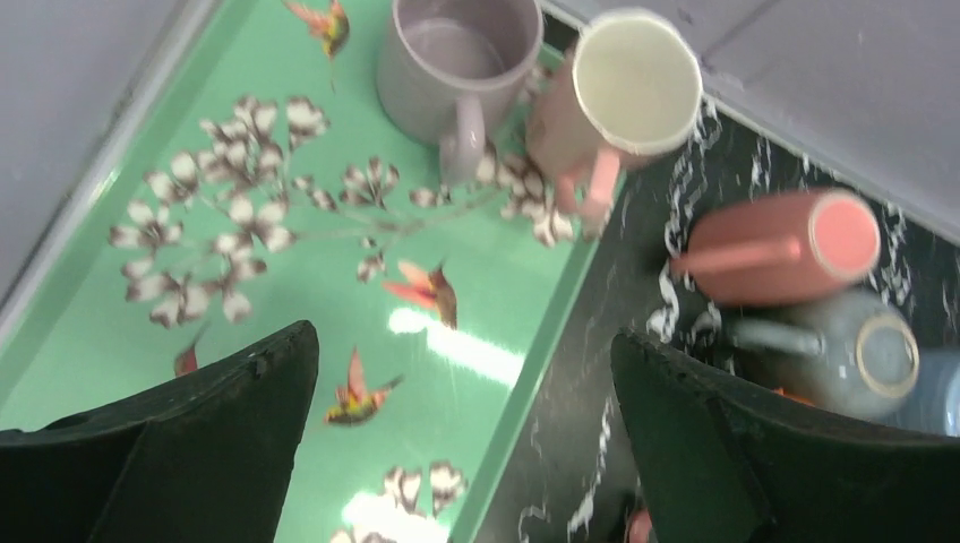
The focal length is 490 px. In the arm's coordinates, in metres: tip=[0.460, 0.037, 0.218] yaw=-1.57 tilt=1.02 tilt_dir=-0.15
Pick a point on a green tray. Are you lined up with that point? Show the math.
Green tray: pixel (136, 204)
Going straight down, the gripper lands at: (401, 336)
Gap right in the picture ≈ -0.172 m
Gap up in the picture ≈ 0.084 m
Picture right, in the arm's axes = (cos(yaw), sin(yaw)) = (cos(-1.57), sin(-1.57)) = (0.001, -1.000)
Picture up, in the arm's axes = (-sin(yaw), cos(yaw)) = (1.000, 0.001)
Move = gap right × picture right + gap up × picture up = -0.172 × (0.001, -1.000) + 0.084 × (1.000, 0.001) = (0.084, 0.172) m
New position = tip + move = (0.460, 0.037) + (0.084, 0.172) = (0.544, 0.209) m
Length of the move = √(0.084² + 0.172²) = 0.191 m
Lined up (within 0.02 m)? 0.191 ≥ 0.02, so no
